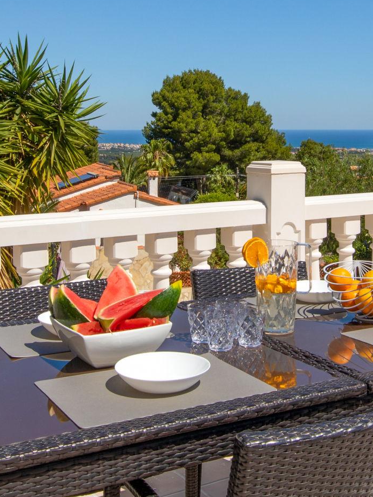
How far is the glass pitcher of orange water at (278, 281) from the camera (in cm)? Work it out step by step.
Edges: (276, 239), (276, 335)
Actual size ~ 26.0 cm
Apparent size = 335 - 239 = 96 px
Focal length ~ 670 px
Distance from the camera = focal length * actual size / apparent size = 670 * 26.0 / 96 = 181.5 cm
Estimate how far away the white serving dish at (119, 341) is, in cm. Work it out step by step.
Edges: (53, 325), (171, 329)
Actual size ~ 26.8 cm
Apparent size = sqrt((171 - 53)**2 + (329 - 325)**2) = 118 px
Distance from the camera = focal length * actual size / apparent size = 670 * 26.8 / 118 = 152.2 cm
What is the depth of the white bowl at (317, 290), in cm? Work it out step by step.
Edges: (296, 291), (332, 291)
Actual size ~ 11.6 cm
Apparent size = 332 - 296 = 36 px
Distance from the camera = focal length * actual size / apparent size = 670 * 11.6 / 36 = 215.9 cm
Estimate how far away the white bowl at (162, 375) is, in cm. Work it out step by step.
Edges: (114, 369), (209, 369)
Actual size ~ 20.5 cm
Apparent size = 209 - 114 = 95 px
Distance from the camera = focal length * actual size / apparent size = 670 * 20.5 / 95 = 144.6 cm
